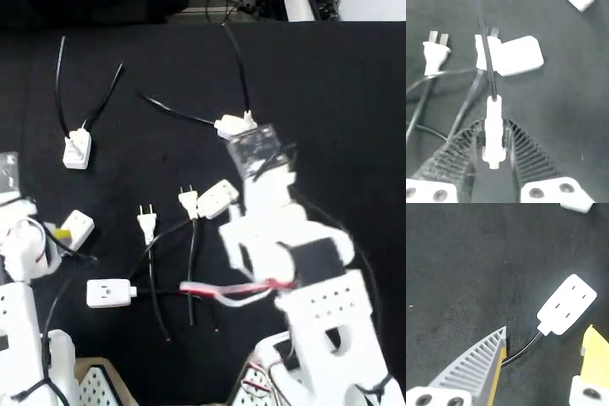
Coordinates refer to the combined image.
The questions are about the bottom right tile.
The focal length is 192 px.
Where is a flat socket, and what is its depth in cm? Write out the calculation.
Position in the image: (567, 305)
Opposite edges: (542, 332), (585, 283)
Apparent size = sqrt((585 - 542)**2 + (332 - 283)**2) = 65 px
Real size ~ 5.8 cm
Depth = focal length * real size / apparent size = 192 * 5.8 / 65 = 17.1 cm
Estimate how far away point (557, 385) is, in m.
0.184
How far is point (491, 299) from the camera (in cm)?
18.9
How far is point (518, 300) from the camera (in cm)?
18.7
